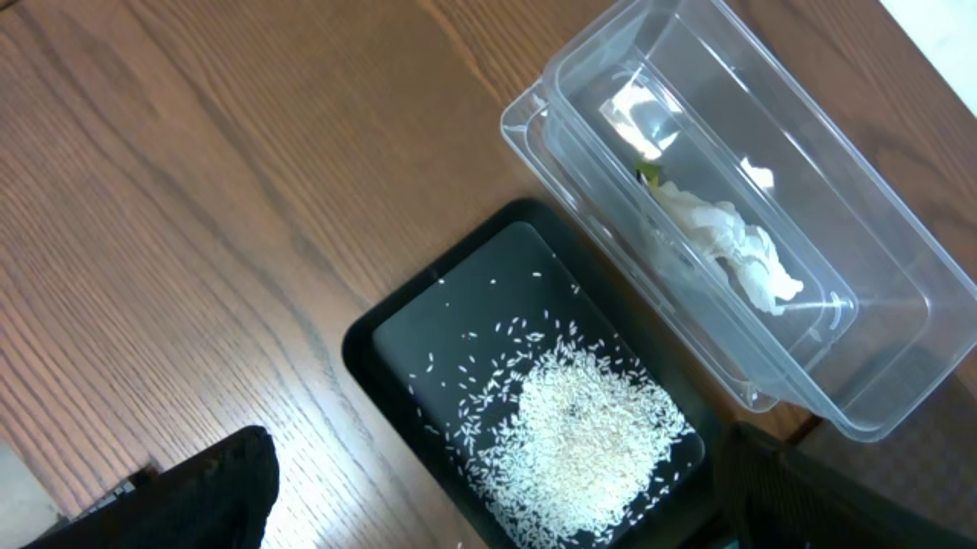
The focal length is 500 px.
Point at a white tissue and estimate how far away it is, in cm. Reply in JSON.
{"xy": [727, 238], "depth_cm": 35.8}
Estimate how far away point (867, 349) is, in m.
0.401
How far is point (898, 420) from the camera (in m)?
0.311
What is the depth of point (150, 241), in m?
0.380
